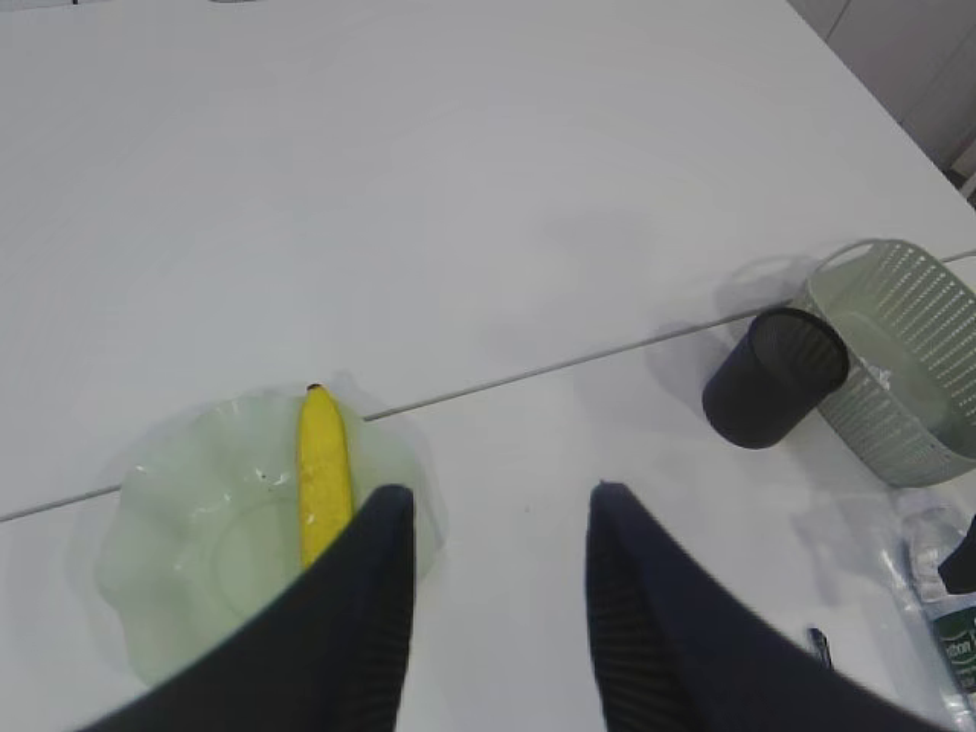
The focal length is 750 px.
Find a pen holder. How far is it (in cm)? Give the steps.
Location: (770, 400)
Edges: (717, 432), (827, 322)
Span in the image = √((827 − 717)² + (432 − 322)²) = 156 px
True span ≈ 13.0 cm
Distance = focal length × true span / span in the image = 750 × 13.0 / 156 = 62.5 cm
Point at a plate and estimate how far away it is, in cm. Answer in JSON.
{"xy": [185, 566], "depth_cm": 53.3}
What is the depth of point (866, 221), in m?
0.849
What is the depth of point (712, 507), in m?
0.627
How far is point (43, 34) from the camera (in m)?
0.834
